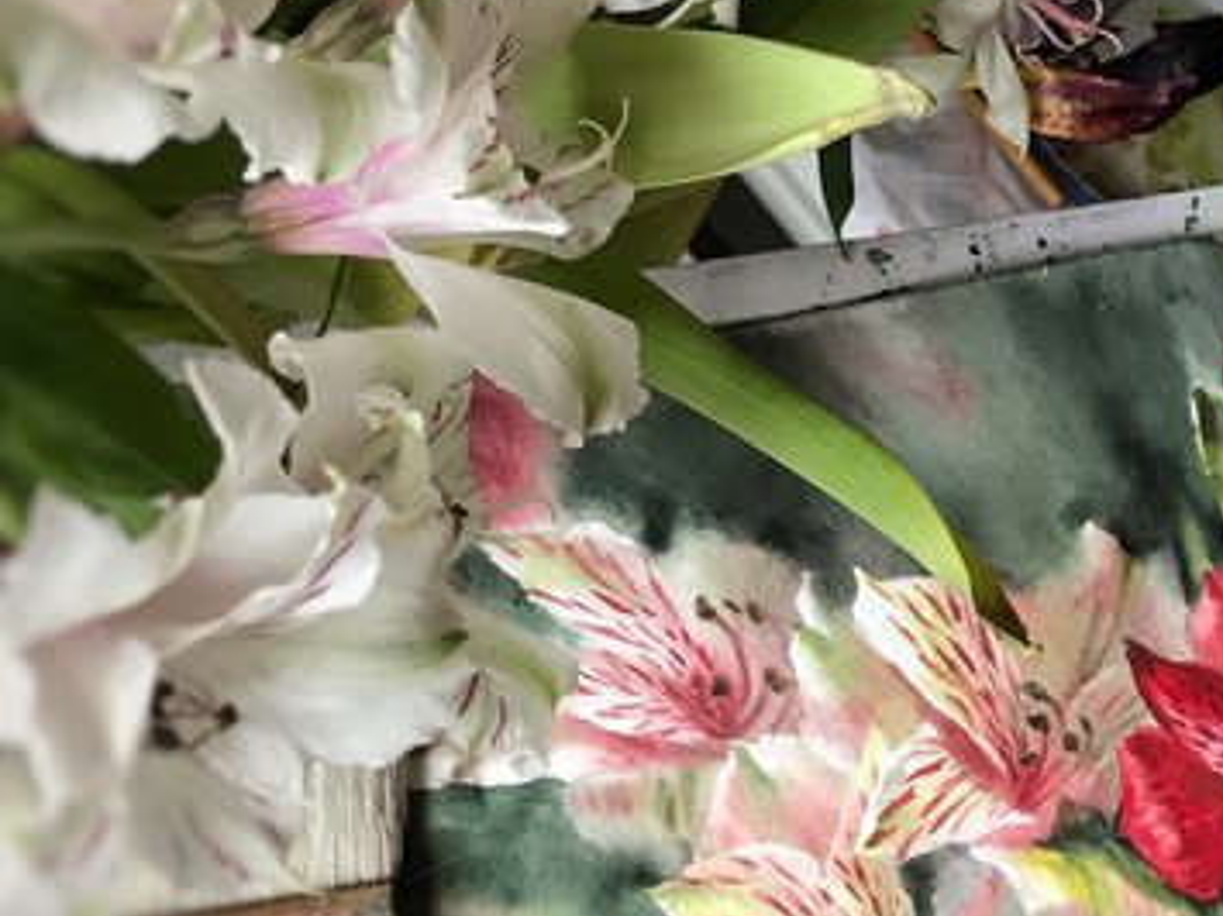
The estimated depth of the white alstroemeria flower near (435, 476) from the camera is 491 mm.
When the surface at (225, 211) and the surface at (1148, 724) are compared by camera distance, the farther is the surface at (1148, 724).
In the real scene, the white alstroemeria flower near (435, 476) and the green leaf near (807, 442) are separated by 76 mm, point to point.
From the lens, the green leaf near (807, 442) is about 551 mm away.
